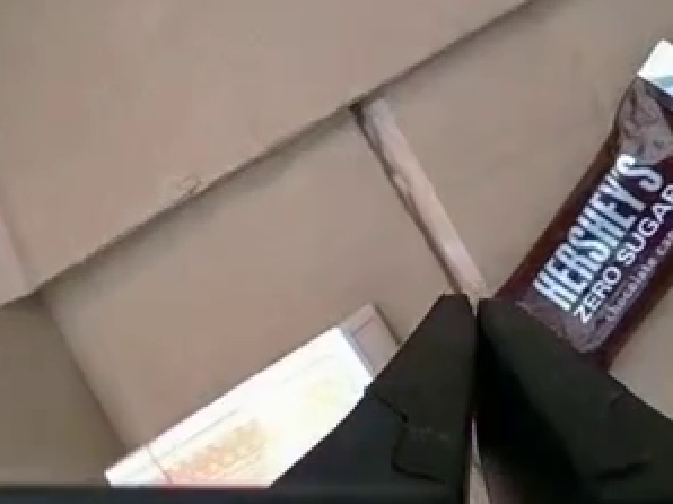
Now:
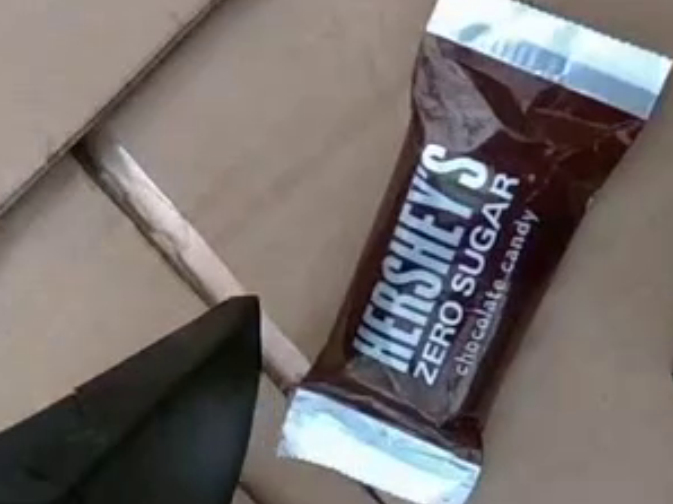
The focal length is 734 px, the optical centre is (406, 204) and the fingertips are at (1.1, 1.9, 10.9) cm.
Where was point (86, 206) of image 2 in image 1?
[350, 147]
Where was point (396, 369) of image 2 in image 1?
[561, 307]
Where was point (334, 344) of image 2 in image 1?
[517, 279]
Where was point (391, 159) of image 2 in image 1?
[590, 157]
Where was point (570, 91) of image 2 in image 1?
out of view
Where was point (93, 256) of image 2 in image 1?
[344, 183]
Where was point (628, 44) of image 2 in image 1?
out of view
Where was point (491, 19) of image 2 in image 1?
out of view
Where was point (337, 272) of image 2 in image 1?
[530, 229]
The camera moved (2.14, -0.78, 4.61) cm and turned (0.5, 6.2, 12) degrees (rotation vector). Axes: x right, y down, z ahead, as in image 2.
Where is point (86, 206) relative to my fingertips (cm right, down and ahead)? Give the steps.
In image 1: (350, 147)
Lens distortion: small
Corrected for the turn = (350, 147) rotated by (-0.5, -6.2, -12) degrees = (260, 174)
Shift in x = 260 - 86 = 174 px
Pixels from centre = 260 - 406 = -146 px
Depth = (focal length × move right - pixels from centre × move ahead) / shift = (734 × 2.14 - (-146) × 4.61) / 174 = (1570.76 - (-673.06)) / 174 = 2243.82 / 174 = 12.9 cm
Right of the camera = (x - centre x) × depth / focal length = (86 - 406) × 12.9 / 734 = -5.6 cm
Down from the camera = (y - centre y) × depth / focal length = (206 - 204) × 12.9 / 734 = 0.0 cm
From the fingertips = (right, down, depth) - fingertips = (-5.6, 0.0, 12.9) - (1.1, 1.9, 10.9) = (-6.7, -1.9, 2.0) cm
Would the fingertips close on that exact spot? no
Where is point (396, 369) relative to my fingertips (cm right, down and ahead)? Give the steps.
In image 1: (561, 307)
Lens distortion: small
Corrected for the turn = (561, 307) rotated by (-0.5, -6.2, -12) degrees = (499, 286)
Shift in x = 499 - 396 = 103 px
Pixels from centre = 499 - 406 = 93 px
Depth = (focal length × move right - pixels from centre × move ahead) / shift = (734 × 2.14 - 93 × 4.61) / 103 = (1570.76 - 428.73) / 103 = 1142.03 / 103 = 11.1 cm
Right of the camera = (x - centre x) × depth / focal length = (396 - 406) × 11.1 / 734 = -0.2 cm
Down from the camera = (y - centre y) × depth / focal length = (369 - 204) × 11.1 / 734 = 2.5 cm
From the fingertips = (right, down, depth) - fingertips = (-0.2, 2.5, 11.1) - (1.1, 1.9, 10.9) = (-1.3, 0.6, 0.2) cm
Would the fingertips close on that exact spot? yes
